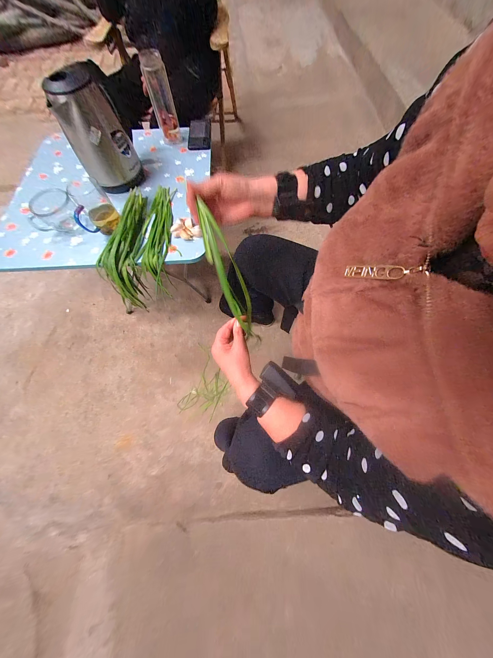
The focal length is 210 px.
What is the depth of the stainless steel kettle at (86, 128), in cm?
54.6
